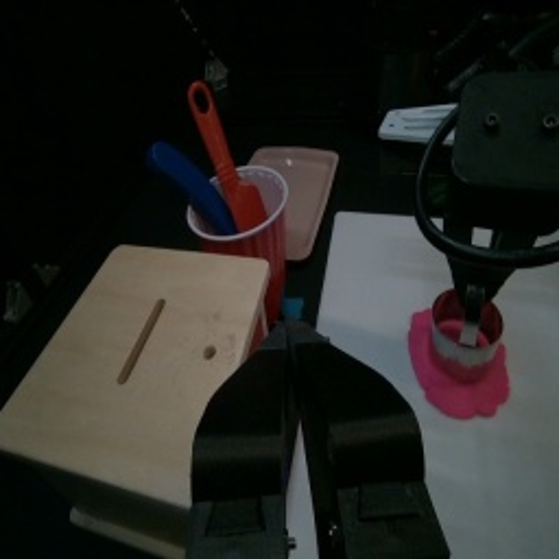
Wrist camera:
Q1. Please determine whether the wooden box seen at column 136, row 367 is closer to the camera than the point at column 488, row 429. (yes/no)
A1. yes

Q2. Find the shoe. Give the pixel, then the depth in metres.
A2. no shoe in this image

